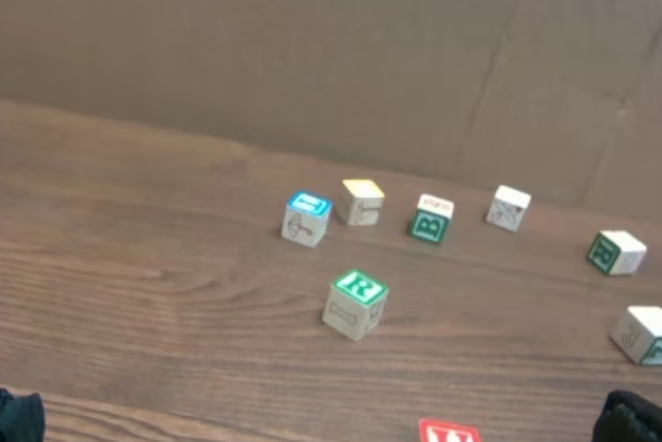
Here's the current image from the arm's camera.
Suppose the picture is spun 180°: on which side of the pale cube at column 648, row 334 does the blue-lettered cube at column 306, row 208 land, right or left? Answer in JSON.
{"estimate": "right"}
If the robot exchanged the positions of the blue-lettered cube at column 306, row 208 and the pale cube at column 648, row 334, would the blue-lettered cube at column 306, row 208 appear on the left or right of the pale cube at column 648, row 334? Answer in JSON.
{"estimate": "right"}
